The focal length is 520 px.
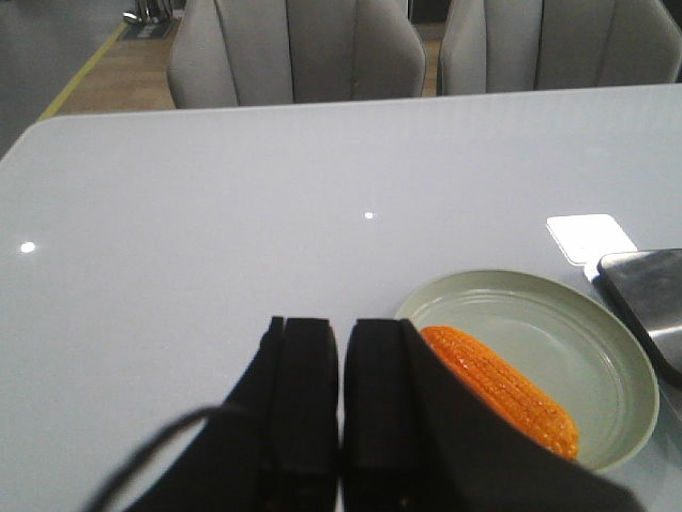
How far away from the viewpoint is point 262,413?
3.22 inches

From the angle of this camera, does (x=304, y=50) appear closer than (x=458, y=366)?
No

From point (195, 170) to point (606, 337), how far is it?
0.512 m

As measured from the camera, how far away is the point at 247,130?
0.772 m

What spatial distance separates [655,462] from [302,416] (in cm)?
38.9

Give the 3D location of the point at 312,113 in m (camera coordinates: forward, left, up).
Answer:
(0.816, 0.045, 0.224)

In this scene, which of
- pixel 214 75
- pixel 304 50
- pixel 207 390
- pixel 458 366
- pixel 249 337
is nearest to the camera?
pixel 458 366

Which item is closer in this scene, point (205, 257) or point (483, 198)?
point (205, 257)

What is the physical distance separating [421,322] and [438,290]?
1.43 inches

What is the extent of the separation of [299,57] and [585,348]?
847mm

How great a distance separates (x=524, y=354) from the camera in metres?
0.441

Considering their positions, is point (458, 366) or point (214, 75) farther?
point (214, 75)

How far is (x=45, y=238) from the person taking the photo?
0.584 m

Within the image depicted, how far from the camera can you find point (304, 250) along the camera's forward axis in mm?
560

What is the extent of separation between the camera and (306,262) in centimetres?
54.4

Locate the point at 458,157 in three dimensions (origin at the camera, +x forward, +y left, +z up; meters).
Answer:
(0.698, -0.158, 0.131)

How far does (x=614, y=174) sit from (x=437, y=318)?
36.1 cm

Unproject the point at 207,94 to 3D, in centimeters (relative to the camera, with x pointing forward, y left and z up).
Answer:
(98.5, 25.3, 30.5)

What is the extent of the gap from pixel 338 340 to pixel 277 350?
0.369 meters

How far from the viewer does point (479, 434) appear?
7.3 cm

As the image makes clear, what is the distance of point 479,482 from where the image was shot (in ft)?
0.205

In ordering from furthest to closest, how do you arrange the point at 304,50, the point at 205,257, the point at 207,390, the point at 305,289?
the point at 304,50, the point at 205,257, the point at 305,289, the point at 207,390

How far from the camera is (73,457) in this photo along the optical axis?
38.8 cm
